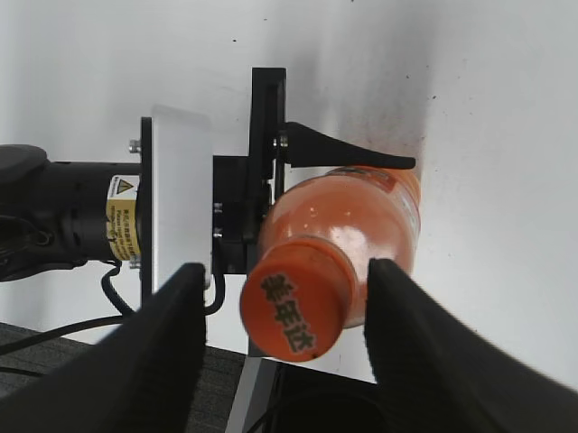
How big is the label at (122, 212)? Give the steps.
Physical size ≈ 4.5 cm
Edges: (122, 175), (123, 260)
Size in pixels = sqrt((123 - 122)^2 + (260 - 175)^2) = 85 px
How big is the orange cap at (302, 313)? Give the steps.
Physical size ≈ 2.9 cm
Edges: (268, 253), (325, 352)
Size in pixels = sqrt((325 - 268)^2 + (352 - 253)^2) = 114 px
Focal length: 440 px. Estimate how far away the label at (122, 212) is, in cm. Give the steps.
Depth = focal length * physical size / size in pixels = 440 * 4.5 / 85 = 23.3 cm
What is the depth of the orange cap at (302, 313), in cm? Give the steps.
Depth = focal length * physical size / size in pixels = 440 * 2.9 / 114 = 11.2 cm
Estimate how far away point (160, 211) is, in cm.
15.7
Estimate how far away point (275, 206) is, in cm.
17.1
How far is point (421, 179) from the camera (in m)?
0.338
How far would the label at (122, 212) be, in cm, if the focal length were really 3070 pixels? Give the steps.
Depth = focal length * physical size / size in pixels = 3070 * 4.5 / 85 = 162.5 cm
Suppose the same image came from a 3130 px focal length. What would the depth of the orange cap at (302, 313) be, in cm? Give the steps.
Depth = focal length * physical size / size in pixels = 3130 * 2.9 / 114 = 79.6 cm
